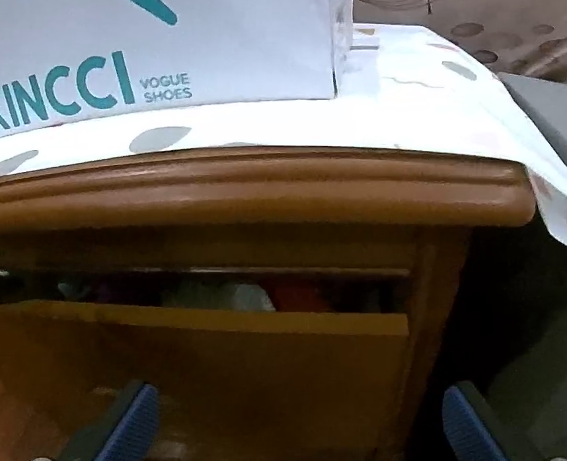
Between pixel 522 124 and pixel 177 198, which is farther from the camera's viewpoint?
pixel 522 124

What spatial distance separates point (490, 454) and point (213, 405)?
0.785ft

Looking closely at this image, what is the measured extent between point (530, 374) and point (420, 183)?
9.47 inches

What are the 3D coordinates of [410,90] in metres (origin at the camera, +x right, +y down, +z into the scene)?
(0.075, -0.086, 0.227)

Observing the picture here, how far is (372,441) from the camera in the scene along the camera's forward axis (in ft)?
0.932

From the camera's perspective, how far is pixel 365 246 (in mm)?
214

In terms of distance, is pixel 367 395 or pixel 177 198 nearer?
pixel 177 198

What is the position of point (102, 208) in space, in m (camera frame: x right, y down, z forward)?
(-0.086, -0.012, 0.180)

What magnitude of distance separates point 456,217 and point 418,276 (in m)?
0.071

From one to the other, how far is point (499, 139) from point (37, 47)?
0.289 meters

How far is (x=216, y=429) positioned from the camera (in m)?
0.301

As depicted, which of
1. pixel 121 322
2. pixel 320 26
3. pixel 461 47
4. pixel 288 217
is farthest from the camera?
pixel 461 47

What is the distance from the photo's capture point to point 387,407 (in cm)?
25.0

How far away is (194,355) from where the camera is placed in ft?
0.789

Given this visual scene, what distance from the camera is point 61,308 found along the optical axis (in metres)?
0.246

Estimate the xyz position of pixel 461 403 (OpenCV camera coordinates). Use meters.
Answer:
(0.048, 0.046, 0.094)

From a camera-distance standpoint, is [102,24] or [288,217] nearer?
[288,217]

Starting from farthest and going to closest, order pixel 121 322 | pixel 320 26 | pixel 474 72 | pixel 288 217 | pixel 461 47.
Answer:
pixel 461 47 > pixel 474 72 > pixel 121 322 > pixel 320 26 > pixel 288 217

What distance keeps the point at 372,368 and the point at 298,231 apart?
0.092m

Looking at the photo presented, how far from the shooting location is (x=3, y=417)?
0.580 meters

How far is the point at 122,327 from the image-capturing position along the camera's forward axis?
23.6 centimetres

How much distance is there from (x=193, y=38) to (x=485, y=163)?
0.548 feet

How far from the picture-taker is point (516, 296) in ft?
1.082
